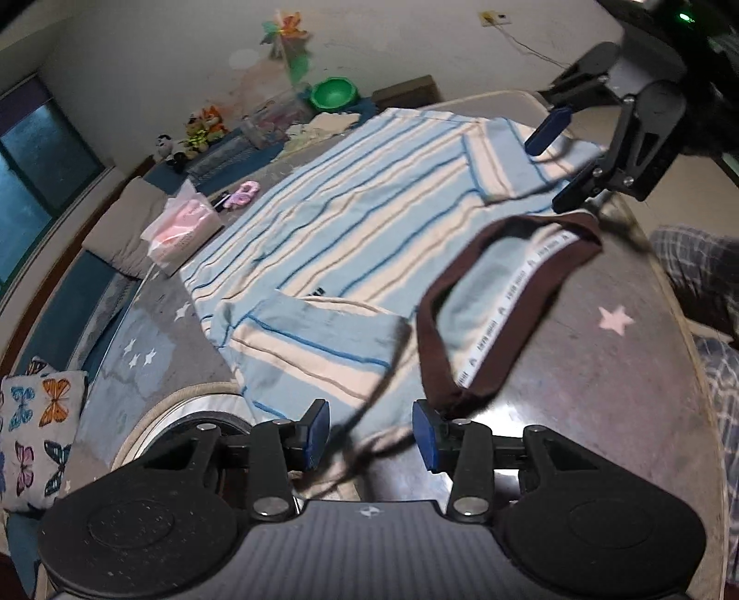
Of the point at <460, 489> and the point at <125, 204>, the camera is farther from the point at <125, 204>.
Of the point at <620, 208> and the point at <126, 128>, the one in front from the camera's view is the point at <620, 208>.
Of the point at <446, 401> and the point at <243, 182>, the one with the larger depth is the point at <243, 182>.
In this image, the depth of the point at <207, 546> is roughly 4.4 cm.
The segment joining the point at <460, 489> and the point at <125, 204> has a length of 217.0 cm.
